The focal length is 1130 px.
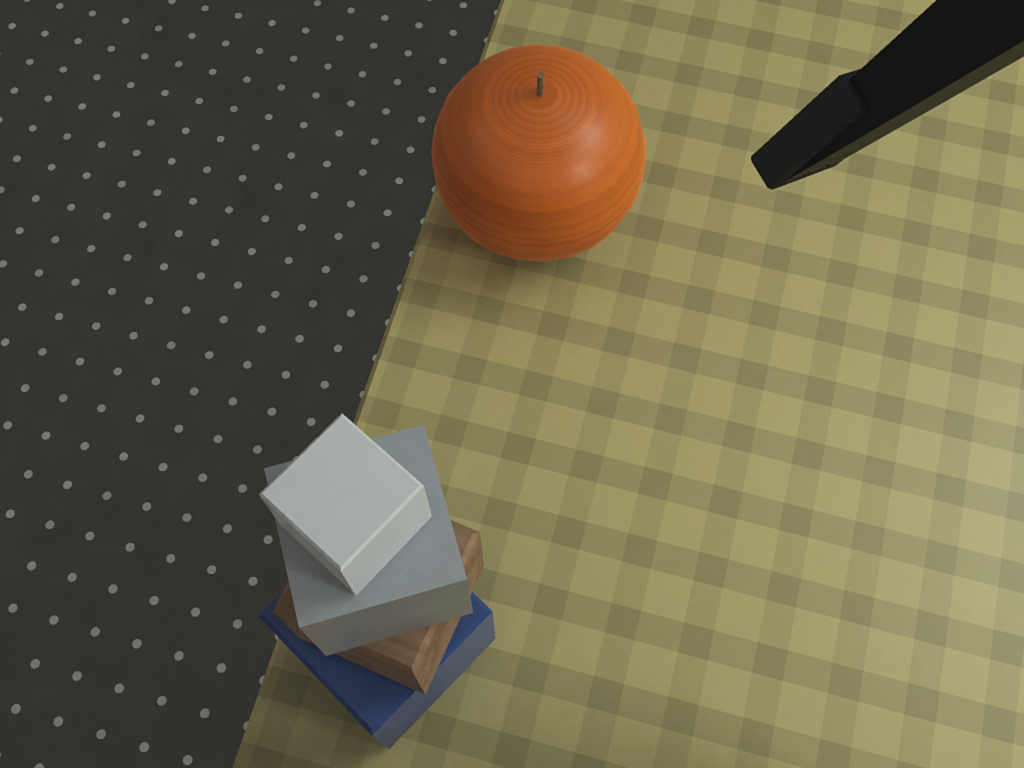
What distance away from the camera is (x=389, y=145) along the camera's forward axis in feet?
4.635

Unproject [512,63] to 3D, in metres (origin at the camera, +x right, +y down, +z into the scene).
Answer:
(0.000, -0.108, 0.382)

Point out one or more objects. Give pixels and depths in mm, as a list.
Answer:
- cube (348,503): 235 mm

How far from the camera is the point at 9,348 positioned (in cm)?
130.8

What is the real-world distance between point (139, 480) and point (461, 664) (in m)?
0.975

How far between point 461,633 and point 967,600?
17.5 cm

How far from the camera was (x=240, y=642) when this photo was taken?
117.9 centimetres

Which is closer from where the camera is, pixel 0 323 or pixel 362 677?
pixel 362 677

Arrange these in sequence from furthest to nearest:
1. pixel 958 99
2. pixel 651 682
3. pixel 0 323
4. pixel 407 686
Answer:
pixel 0 323 → pixel 958 99 → pixel 651 682 → pixel 407 686

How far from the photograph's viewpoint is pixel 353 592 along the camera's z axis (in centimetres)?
25.0

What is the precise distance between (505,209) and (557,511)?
105 millimetres

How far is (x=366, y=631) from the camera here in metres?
0.273

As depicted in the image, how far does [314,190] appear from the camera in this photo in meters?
1.388

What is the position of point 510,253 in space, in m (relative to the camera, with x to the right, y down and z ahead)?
(-0.001, -0.046, 0.399)

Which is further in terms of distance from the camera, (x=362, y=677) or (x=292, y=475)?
(x=362, y=677)

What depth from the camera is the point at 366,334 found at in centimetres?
131.3

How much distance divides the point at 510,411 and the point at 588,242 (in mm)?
66

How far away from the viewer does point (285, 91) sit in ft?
4.740
